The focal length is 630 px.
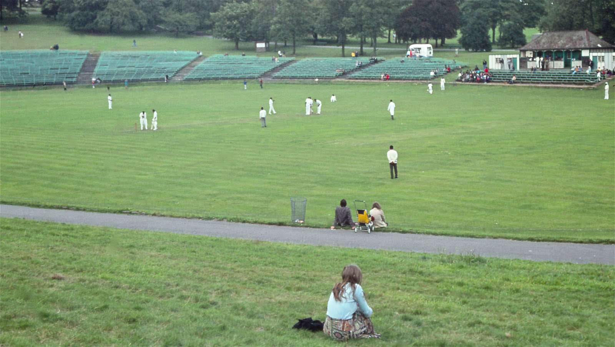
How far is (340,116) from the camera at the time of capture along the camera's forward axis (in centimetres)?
5109

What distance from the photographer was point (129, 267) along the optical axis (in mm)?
13922

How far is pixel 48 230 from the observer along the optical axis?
61.3 feet

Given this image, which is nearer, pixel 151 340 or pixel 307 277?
pixel 151 340

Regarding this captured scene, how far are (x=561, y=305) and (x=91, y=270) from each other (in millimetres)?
9440

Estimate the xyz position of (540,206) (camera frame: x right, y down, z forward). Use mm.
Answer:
(8343, 1192, 22594)

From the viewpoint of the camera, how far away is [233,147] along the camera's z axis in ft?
124

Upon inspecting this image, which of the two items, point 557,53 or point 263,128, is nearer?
point 263,128

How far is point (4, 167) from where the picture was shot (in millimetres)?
33906

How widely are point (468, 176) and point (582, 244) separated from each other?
32.8 feet

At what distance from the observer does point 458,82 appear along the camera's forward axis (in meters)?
72.5

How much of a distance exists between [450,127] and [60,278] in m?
34.1

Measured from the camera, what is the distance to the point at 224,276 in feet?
44.5

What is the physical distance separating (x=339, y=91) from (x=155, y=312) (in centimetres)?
6474

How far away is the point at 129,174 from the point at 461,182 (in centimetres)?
1594

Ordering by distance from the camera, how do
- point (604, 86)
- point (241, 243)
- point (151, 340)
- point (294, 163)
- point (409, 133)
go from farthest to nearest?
point (604, 86)
point (409, 133)
point (294, 163)
point (241, 243)
point (151, 340)

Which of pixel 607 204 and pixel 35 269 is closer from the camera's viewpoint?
pixel 35 269

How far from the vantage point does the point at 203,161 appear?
1339 inches

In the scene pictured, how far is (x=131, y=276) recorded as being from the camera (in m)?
13.1

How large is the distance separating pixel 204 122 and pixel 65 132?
33.4 feet

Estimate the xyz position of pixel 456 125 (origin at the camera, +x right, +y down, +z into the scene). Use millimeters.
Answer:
(10265, -3272, 43438)

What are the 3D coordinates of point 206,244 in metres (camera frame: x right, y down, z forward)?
(-2.78, 1.95, 17.33)

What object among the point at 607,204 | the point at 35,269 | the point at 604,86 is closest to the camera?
the point at 35,269
